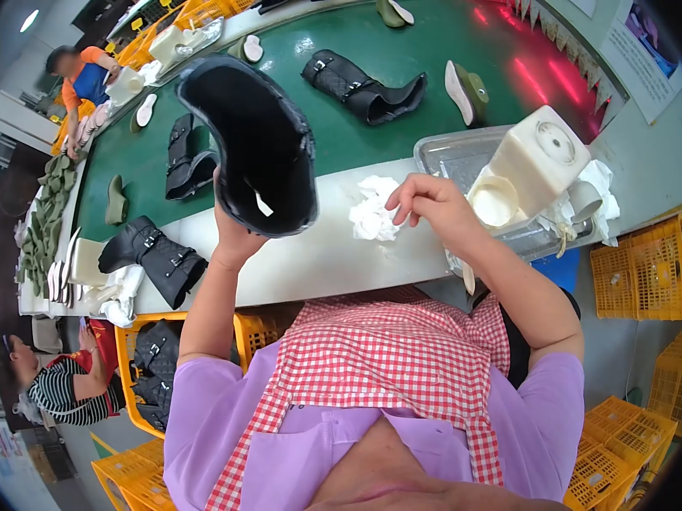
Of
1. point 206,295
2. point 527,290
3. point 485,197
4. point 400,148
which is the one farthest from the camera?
point 400,148

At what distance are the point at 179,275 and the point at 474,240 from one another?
56.9cm

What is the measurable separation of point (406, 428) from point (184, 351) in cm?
33.8

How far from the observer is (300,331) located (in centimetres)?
33.4

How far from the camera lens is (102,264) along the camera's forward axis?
0.48 meters

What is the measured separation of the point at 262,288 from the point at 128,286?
0.47 metres

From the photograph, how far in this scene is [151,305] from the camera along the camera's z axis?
0.60 meters

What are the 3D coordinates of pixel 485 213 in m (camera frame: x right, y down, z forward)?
(0.253, -0.073, 0.406)

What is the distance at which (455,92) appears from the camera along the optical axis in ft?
1.71

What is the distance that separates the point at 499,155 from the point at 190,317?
56.6cm

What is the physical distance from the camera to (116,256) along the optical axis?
1.694 feet

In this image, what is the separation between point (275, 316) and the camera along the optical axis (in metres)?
0.79

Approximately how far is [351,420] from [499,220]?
1.302 feet

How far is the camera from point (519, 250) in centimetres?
42.6

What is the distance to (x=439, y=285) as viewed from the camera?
1156 millimetres

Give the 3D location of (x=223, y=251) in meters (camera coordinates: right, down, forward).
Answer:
(-0.153, -0.005, 0.317)

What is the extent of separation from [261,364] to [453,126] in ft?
2.09

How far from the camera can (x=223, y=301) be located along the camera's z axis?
1.133 feet

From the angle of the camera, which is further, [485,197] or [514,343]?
[485,197]

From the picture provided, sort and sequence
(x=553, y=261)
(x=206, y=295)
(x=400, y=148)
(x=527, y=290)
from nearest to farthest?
(x=527, y=290) → (x=206, y=295) → (x=400, y=148) → (x=553, y=261)

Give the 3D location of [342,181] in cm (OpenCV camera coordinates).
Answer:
(0.4, -14.8, 51.5)

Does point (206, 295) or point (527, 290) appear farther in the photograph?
point (206, 295)
